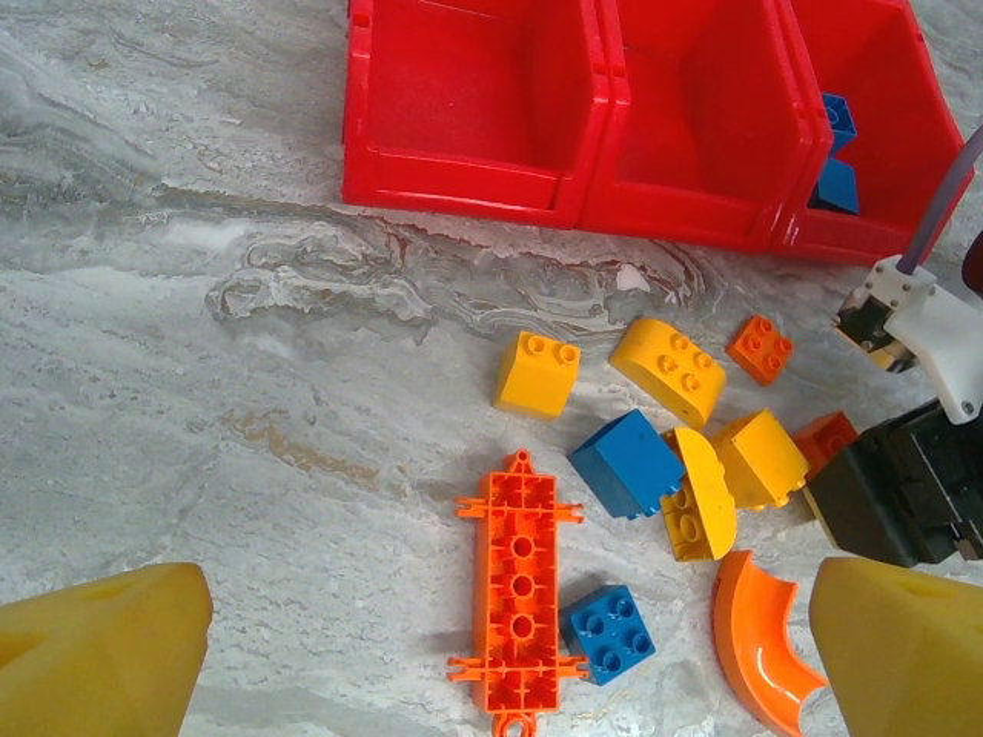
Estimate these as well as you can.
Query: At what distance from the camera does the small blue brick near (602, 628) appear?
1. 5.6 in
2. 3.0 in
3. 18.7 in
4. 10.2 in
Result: 4
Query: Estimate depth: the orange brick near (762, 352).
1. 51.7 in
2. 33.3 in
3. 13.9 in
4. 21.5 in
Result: 3
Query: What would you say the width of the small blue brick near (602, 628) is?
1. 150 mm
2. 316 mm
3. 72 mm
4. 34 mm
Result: 4
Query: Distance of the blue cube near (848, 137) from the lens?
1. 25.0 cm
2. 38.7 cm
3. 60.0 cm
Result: 2
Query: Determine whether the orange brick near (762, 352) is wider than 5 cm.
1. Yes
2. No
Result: 2
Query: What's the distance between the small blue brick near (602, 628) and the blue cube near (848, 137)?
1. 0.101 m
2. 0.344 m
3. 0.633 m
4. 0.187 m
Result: 2
